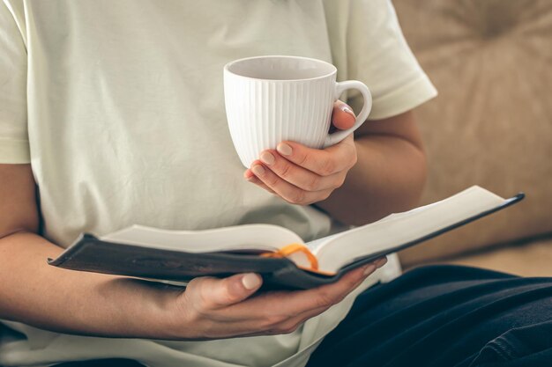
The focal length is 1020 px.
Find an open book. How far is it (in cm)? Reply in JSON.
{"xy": [271, 245], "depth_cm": 77.7}
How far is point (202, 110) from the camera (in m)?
0.982
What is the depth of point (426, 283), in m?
1.138
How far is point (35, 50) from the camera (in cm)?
92.9
